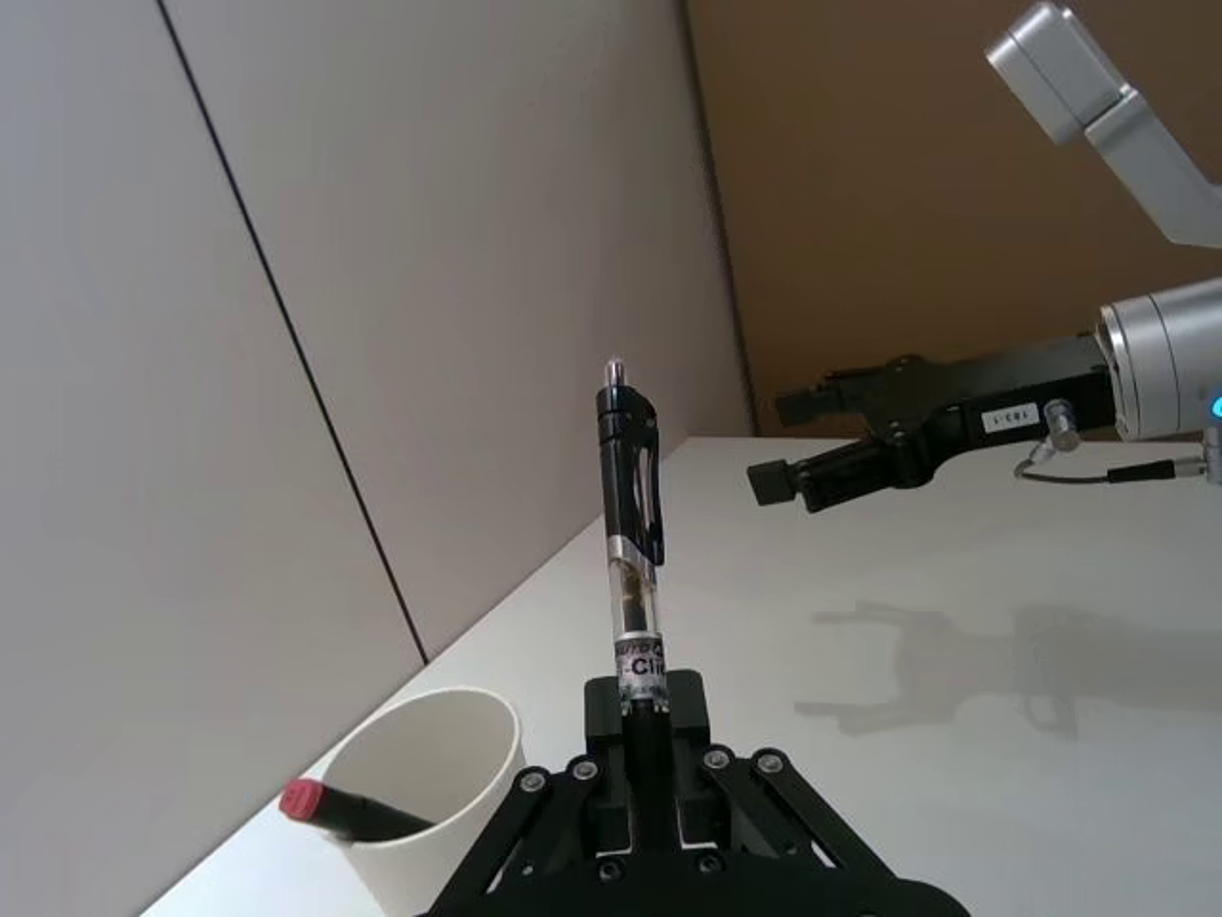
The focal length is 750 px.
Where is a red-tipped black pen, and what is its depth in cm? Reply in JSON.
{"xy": [358, 820], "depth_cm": 25.6}
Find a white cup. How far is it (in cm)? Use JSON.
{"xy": [440, 755], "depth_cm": 33.4}
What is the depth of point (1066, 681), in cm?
38.3
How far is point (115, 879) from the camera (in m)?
0.383
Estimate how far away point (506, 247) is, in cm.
57.2
